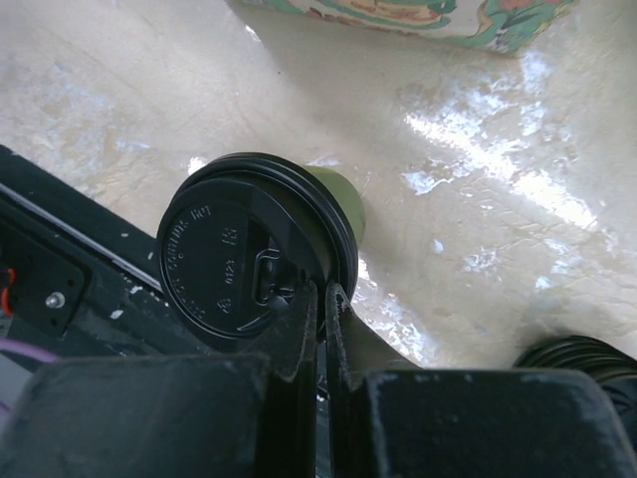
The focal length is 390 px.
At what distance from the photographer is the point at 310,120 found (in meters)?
0.279

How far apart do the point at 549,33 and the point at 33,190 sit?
406 millimetres

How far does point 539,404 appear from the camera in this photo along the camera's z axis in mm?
31

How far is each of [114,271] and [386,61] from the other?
267 millimetres

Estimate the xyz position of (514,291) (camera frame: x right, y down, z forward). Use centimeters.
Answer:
(13.4, 3.3, 27.9)

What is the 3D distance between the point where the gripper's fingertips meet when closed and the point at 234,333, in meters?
0.043

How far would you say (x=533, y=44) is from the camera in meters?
0.250

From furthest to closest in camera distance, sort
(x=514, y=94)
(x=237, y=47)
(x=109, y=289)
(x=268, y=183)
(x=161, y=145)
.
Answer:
1. (x=109, y=289)
2. (x=161, y=145)
3. (x=237, y=47)
4. (x=514, y=94)
5. (x=268, y=183)

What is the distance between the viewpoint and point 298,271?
14.2cm

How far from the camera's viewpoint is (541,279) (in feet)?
0.900

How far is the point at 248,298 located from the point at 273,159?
0.055m

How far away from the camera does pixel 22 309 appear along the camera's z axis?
0.333 m

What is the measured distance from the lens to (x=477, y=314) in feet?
0.936

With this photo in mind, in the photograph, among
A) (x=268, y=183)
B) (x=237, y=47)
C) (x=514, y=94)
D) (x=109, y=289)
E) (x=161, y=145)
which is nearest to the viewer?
(x=268, y=183)

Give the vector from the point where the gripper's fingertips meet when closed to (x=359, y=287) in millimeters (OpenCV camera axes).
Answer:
(26, 14, 145)

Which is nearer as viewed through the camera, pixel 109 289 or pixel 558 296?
pixel 558 296

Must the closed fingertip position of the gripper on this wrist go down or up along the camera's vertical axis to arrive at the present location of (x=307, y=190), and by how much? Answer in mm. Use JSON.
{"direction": "up", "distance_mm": 38}

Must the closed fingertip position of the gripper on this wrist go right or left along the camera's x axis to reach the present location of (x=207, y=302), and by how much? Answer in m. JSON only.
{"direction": "left", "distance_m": 0.048}

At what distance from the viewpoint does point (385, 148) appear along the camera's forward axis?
275 mm

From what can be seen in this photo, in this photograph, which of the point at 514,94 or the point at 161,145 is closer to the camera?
the point at 514,94

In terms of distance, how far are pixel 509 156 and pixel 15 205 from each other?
15.42 inches

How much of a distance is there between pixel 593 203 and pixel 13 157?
1.465 feet

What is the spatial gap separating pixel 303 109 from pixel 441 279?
0.158m

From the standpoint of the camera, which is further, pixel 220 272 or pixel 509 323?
pixel 509 323

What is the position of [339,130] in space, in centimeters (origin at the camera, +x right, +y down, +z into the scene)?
(1.0, -8.1, 27.8)

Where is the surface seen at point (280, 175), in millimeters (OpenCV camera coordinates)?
(-17, -26, 146)

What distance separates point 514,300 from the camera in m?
0.280
